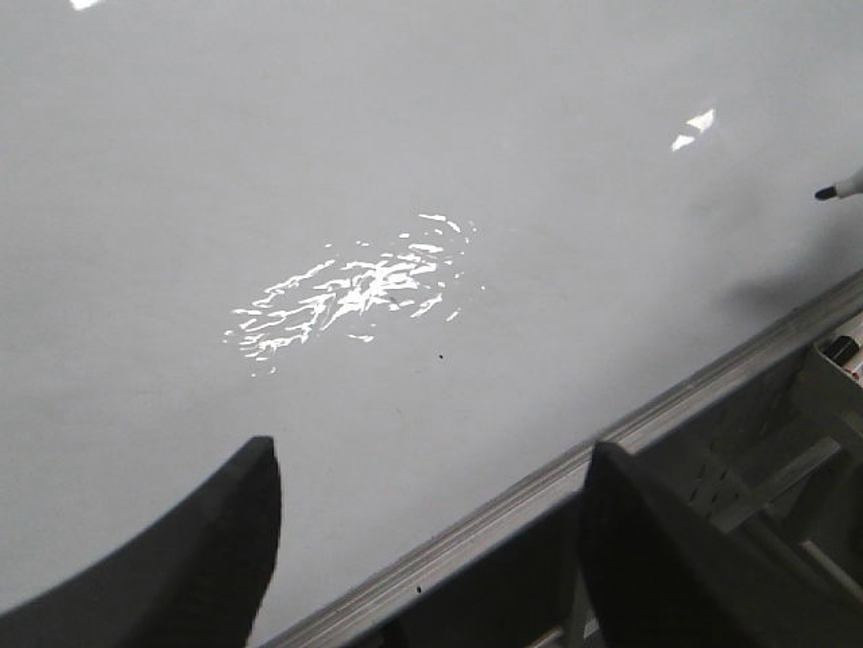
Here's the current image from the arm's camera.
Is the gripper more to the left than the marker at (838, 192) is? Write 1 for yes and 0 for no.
1
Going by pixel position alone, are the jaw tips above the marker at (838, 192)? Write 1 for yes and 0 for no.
0
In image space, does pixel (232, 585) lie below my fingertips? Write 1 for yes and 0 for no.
1
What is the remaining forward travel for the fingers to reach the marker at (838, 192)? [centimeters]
around 18.2 cm
